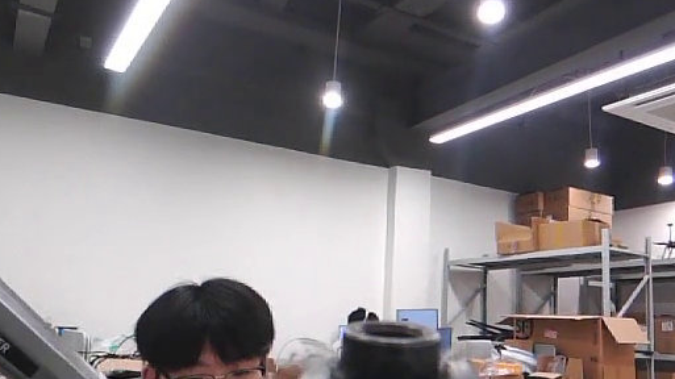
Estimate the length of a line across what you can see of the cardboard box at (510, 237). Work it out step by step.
Real size ≈ 27.0 cm
Endpoints: (497, 239), (532, 235)
Size in the image = √((532 − 497)² + (239 − 235)²) = 35 px
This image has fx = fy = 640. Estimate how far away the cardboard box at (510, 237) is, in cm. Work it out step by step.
Distance from the camera = focal length × real size / size in the image = 640 × 27.0 / 35 = 493.7 cm
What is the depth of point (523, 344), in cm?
374.4
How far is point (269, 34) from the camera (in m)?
4.380
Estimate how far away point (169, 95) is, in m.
3.989
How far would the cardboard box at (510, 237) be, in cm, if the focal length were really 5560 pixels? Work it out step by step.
Distance from the camera = focal length × real size / size in the image = 5560 × 27.0 / 35 = 4289.1 cm
